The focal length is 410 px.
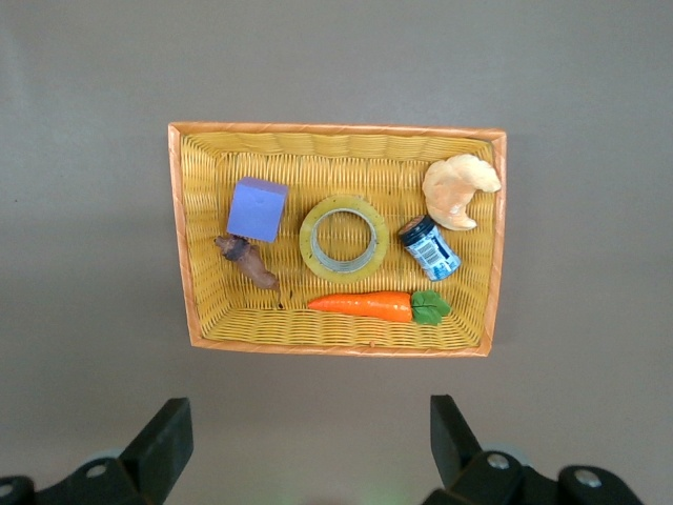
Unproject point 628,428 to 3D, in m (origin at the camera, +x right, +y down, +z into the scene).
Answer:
(0.438, 0.264, 0.610)

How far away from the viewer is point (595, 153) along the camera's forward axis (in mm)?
526

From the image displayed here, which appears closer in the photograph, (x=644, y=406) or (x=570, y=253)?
(x=570, y=253)

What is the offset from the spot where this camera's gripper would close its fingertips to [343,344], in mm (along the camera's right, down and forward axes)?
(17, 59, 373)

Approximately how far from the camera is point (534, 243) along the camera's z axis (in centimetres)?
55.3

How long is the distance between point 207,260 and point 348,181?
0.699 feet

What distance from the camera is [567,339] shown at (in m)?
0.582

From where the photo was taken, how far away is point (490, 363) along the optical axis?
59.3 centimetres

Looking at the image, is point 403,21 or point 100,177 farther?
point 100,177

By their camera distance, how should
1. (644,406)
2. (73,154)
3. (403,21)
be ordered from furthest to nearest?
(644,406)
(73,154)
(403,21)

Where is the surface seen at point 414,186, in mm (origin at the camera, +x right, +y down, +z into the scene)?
(100, -89, 537)

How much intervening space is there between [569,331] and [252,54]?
57.5 cm

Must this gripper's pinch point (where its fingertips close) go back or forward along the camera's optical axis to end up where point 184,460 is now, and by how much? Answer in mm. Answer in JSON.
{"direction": "back", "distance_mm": 23}

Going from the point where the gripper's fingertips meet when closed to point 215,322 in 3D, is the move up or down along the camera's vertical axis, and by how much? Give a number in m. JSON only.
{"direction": "down", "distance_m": 0.033}

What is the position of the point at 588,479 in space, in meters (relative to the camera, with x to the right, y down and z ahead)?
(0.058, 0.052, 0.093)

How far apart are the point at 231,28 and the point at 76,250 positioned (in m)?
0.371

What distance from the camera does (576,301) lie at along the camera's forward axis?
1.867 feet

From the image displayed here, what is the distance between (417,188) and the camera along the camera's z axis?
53.7 centimetres

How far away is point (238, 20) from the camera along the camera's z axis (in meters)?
0.503

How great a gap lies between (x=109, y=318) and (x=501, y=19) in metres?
0.664

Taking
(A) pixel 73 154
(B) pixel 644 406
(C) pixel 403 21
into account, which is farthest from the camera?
(B) pixel 644 406

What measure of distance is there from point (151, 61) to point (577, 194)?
581 millimetres

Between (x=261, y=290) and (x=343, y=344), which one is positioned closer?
(x=343, y=344)

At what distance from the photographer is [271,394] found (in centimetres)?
61.1

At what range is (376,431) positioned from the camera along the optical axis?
62.1 centimetres

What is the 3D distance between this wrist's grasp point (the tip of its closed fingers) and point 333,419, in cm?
49.3

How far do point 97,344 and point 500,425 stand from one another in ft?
2.027
